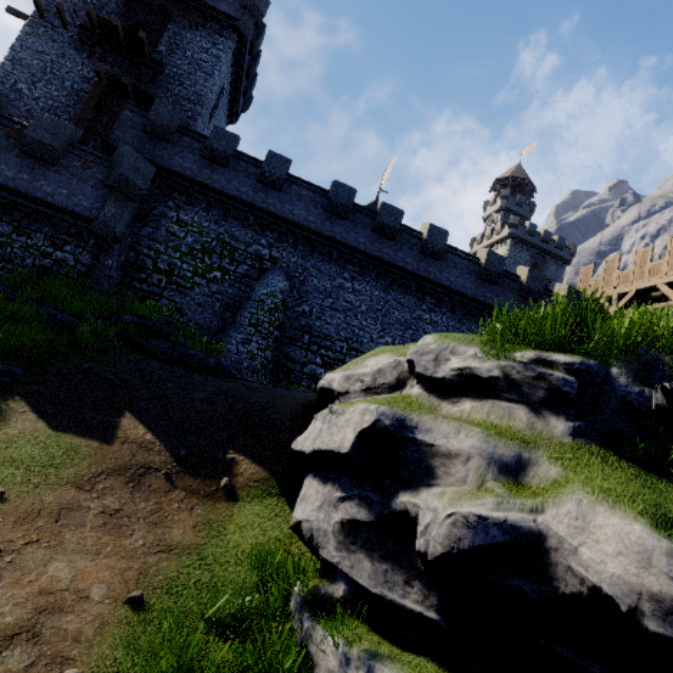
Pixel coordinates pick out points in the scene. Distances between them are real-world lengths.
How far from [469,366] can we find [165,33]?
28346 millimetres

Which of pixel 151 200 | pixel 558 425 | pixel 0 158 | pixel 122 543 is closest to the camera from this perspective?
pixel 558 425

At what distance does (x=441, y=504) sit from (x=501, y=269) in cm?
2352

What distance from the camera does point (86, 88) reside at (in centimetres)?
2443

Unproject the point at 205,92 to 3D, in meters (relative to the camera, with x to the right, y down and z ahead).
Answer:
(-7.64, -14.37, 26.28)

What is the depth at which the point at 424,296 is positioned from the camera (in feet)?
87.1

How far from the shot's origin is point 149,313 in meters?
17.7

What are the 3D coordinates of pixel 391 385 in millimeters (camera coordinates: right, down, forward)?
(1046, 902, 8765)

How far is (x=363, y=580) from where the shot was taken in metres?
7.08

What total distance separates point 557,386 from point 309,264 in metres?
19.5

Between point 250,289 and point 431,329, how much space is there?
1054 centimetres

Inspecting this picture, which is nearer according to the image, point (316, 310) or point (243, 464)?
point (243, 464)

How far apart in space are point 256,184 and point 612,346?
2057 cm

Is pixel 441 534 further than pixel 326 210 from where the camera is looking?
No

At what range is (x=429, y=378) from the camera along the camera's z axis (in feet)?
26.1

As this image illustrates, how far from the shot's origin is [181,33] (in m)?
26.2

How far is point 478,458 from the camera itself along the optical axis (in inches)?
250

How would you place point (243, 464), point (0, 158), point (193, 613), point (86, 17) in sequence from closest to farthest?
point (193, 613) → point (243, 464) → point (0, 158) → point (86, 17)

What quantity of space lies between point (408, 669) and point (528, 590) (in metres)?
2.03

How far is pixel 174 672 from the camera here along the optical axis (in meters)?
6.39

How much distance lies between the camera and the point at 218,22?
88.0ft

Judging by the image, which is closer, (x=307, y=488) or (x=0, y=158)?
(x=307, y=488)

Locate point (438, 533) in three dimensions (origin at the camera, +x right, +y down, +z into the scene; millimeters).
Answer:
(1306, 2483, 5986)
